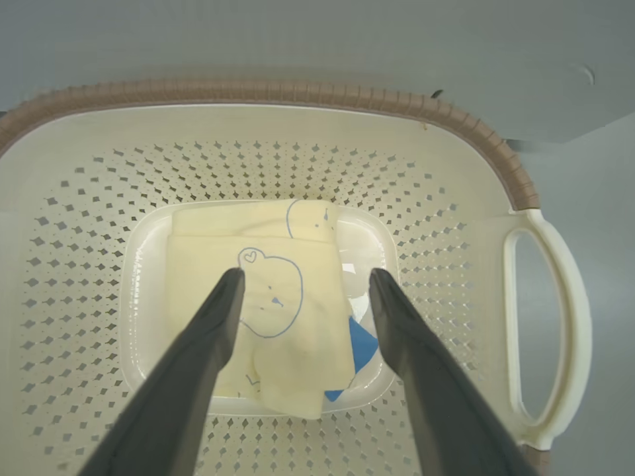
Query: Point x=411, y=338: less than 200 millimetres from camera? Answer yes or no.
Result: yes
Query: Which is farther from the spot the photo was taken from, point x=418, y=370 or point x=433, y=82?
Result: point x=433, y=82
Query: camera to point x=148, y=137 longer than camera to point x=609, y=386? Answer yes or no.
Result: no
